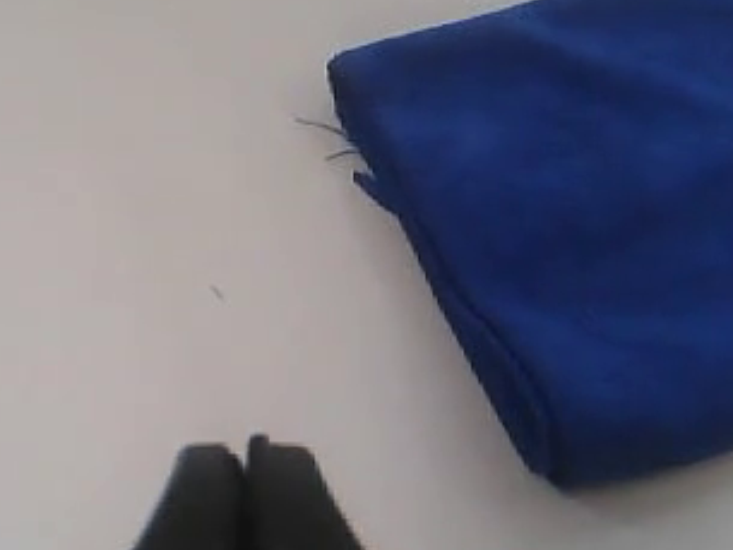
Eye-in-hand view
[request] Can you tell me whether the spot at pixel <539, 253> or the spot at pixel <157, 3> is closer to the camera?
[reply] the spot at pixel <539, 253>
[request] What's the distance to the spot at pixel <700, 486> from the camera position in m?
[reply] approximately 0.357 meters
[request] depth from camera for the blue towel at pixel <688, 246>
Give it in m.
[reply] approximately 0.389 meters
